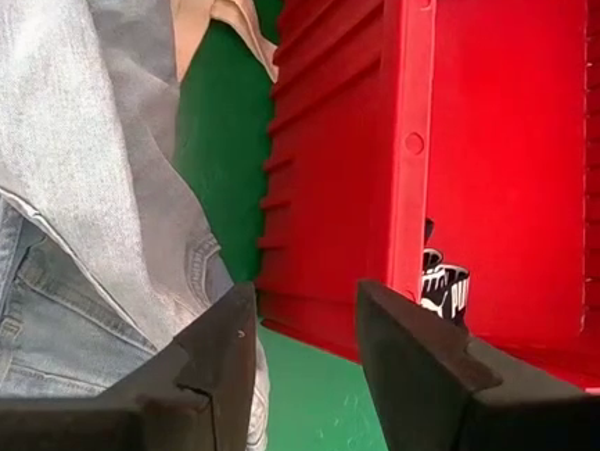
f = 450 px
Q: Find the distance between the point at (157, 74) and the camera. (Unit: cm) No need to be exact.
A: 29 centimetres
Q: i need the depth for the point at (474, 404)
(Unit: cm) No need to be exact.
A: 6 centimetres
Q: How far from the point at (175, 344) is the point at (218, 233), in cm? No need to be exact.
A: 28 centimetres
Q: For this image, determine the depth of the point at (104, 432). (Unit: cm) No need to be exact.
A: 3 centimetres
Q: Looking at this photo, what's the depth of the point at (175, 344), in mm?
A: 70 millimetres
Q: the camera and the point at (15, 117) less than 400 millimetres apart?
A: Yes
